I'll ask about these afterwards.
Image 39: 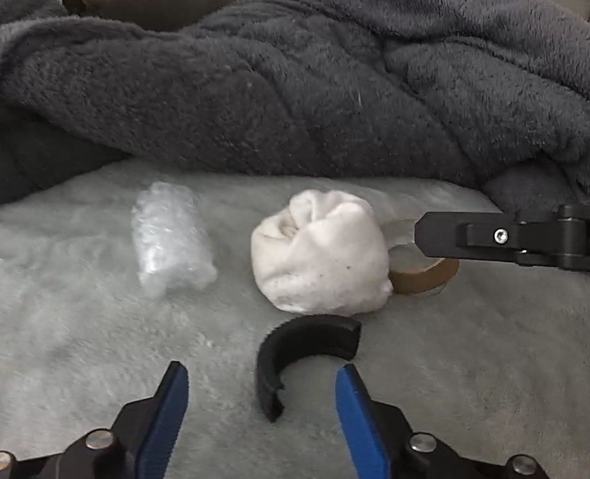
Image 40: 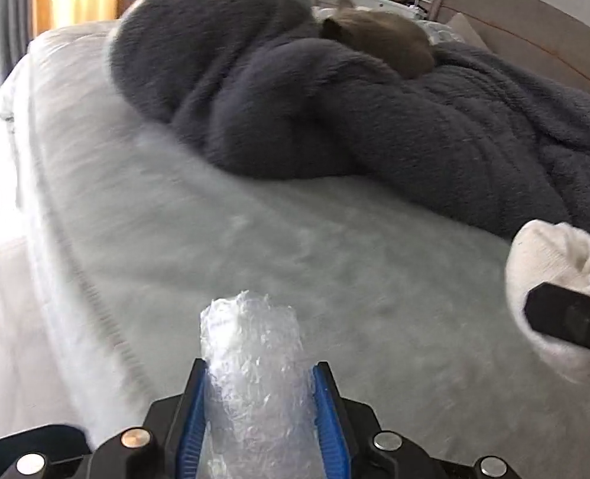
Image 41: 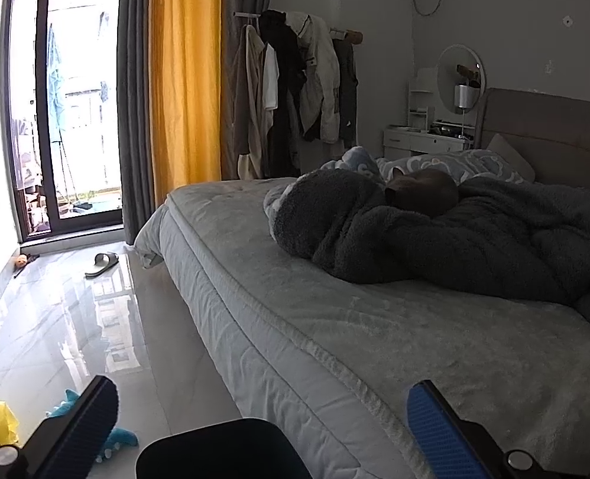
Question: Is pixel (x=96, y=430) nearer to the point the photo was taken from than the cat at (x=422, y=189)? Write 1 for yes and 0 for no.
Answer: 1

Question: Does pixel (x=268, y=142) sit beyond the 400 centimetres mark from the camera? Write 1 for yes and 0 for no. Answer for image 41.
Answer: 0

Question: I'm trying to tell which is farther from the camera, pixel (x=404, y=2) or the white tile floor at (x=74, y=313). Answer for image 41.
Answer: pixel (x=404, y=2)

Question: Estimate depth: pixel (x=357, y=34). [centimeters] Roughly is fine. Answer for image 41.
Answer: approx. 224 centimetres

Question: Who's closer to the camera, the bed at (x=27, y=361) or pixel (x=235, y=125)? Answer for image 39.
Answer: the bed at (x=27, y=361)

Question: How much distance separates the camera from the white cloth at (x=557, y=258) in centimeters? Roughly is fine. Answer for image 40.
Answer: approx. 11 centimetres

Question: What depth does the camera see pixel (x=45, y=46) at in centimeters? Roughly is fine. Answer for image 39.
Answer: approx. 16 centimetres

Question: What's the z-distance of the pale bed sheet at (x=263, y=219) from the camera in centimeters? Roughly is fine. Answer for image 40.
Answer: approx. 26 centimetres

